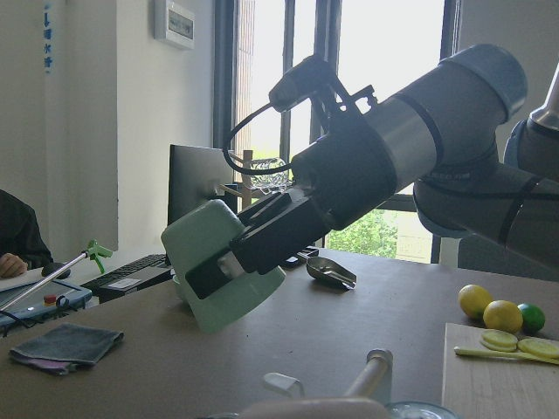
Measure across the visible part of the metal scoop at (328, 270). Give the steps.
Physical span ~ 13.7 cm
Edge pixels: (306, 264), (356, 279)
Span in the image = sqrt((356 - 306)**2 + (279 - 264)**2) = 52 px
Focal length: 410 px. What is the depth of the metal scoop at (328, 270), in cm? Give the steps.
Depth = focal length * physical span / span in the image = 410 * 13.7 / 52 = 108.0 cm
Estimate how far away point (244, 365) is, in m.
0.629
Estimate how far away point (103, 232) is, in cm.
225.4
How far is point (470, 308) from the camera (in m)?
0.854
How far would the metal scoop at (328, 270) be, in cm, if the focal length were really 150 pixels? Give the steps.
Depth = focal length * physical span / span in the image = 150 * 13.7 / 52 = 39.5 cm
